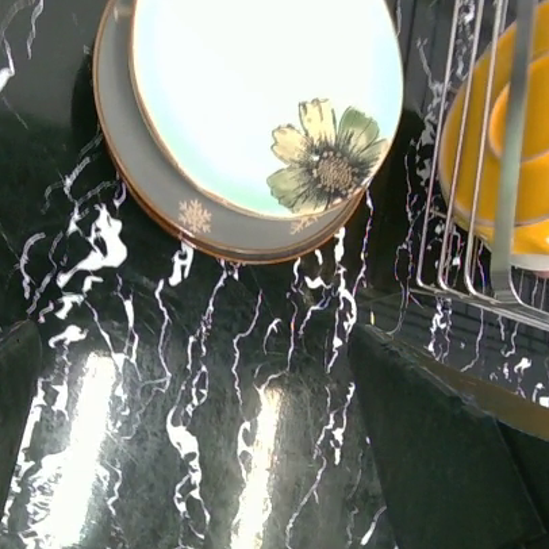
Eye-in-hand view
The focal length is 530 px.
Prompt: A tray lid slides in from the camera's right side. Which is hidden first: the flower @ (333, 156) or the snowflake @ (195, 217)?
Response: the flower

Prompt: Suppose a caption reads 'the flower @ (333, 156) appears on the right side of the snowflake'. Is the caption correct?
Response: yes

